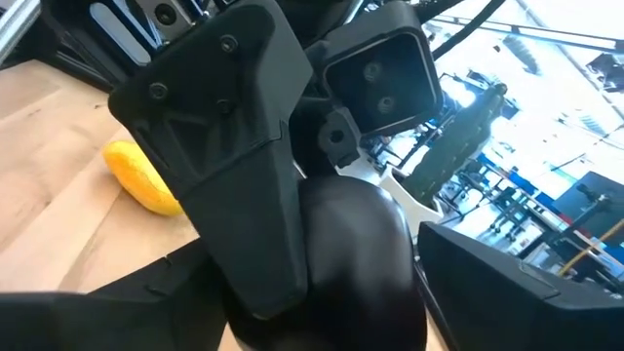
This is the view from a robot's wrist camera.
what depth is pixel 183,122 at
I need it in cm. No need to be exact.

9

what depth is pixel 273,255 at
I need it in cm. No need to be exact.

6

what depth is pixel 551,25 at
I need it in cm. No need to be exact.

371

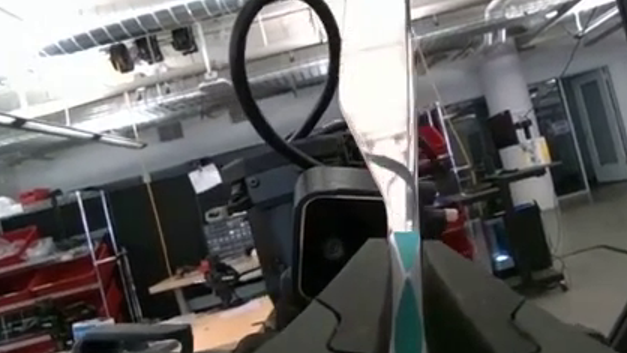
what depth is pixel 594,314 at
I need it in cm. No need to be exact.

289

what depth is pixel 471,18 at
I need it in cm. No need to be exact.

482

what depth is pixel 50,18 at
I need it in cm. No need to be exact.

373

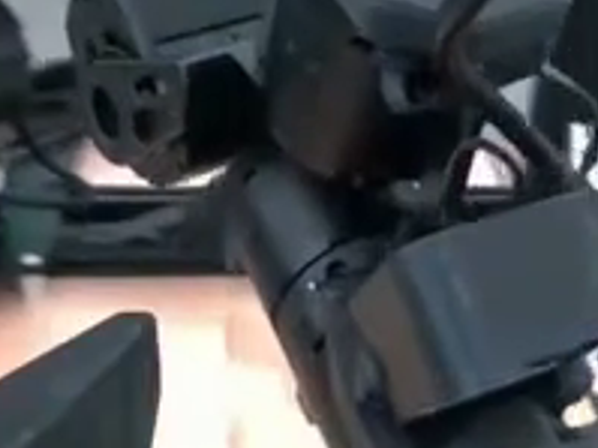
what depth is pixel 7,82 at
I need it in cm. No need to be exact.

54

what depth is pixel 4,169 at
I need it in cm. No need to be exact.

62

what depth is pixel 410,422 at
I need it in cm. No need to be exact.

23

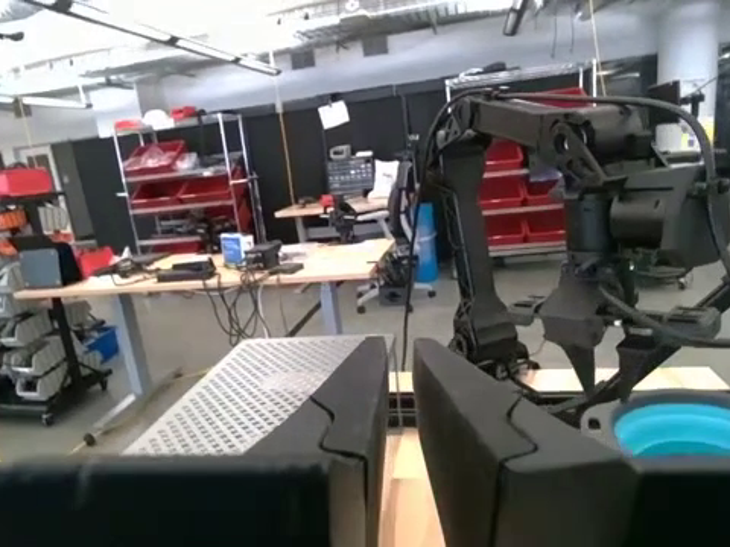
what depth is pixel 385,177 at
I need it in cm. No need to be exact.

384

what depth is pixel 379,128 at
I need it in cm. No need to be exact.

432

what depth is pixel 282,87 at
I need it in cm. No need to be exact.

471

